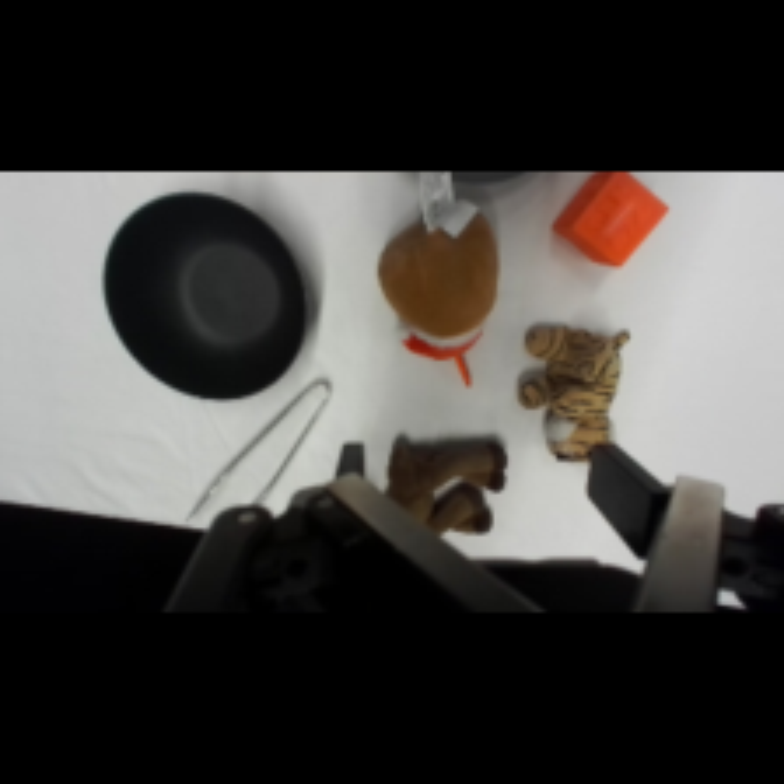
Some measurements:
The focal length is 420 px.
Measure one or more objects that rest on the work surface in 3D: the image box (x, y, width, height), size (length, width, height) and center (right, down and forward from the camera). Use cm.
1. tiger plush toy: [518, 326, 112, 136], [12.3, 8.5, 6.1], [16.7, 0.1, 40.7] cm
2. black bowl: [105, 196, 203, 203], [16.9, 15.6, 6.4], [-16.1, -8.3, 39.2] cm
3. brown plush toy: [388, 441, 120, 95], [12.1, 11.3, 4.7], [5.8, 10.5, 45.8] cm

